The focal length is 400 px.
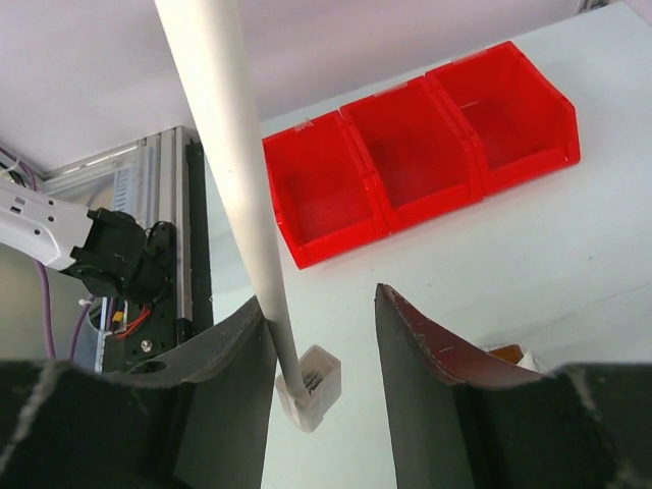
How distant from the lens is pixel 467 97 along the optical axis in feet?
1.80

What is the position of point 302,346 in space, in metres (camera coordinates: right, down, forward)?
(-0.034, 0.119, 0.475)

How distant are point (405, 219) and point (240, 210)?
0.41 m

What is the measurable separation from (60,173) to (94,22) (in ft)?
1.00

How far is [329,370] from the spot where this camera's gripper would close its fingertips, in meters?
0.04

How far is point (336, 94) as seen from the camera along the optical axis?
27.28 inches

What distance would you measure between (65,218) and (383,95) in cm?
40.0

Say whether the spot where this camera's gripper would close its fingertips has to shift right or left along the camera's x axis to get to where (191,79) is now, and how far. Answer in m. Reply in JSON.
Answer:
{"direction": "left", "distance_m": 0.021}

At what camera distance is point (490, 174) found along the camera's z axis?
46.1 cm

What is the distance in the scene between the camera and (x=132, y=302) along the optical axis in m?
0.51

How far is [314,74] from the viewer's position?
65.7 centimetres

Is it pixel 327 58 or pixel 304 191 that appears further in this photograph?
pixel 327 58

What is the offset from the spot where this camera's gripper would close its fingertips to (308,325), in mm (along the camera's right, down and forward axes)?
(-26, 78, 335)

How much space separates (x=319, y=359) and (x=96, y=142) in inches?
27.30

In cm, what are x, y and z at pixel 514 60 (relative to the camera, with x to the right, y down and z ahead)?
(23.4, -23.7, 50.1)

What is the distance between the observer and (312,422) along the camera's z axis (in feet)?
0.55

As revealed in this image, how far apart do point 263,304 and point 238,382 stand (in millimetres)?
30

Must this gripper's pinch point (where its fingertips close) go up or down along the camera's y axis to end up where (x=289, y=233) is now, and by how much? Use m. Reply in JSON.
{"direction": "up", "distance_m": 0.032}

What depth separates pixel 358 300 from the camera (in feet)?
1.59

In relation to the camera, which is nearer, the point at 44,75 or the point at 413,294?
the point at 413,294

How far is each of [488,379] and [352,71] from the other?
26.69 inches

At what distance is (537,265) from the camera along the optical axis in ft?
1.49

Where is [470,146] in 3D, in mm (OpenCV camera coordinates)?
(157, -114, 448)

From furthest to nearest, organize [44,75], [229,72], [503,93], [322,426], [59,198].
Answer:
1. [59,198]
2. [44,75]
3. [503,93]
4. [322,426]
5. [229,72]

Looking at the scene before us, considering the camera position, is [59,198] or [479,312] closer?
[479,312]

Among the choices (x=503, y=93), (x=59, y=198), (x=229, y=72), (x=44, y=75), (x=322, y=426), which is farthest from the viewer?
(x=59, y=198)

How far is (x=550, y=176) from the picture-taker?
49.8cm
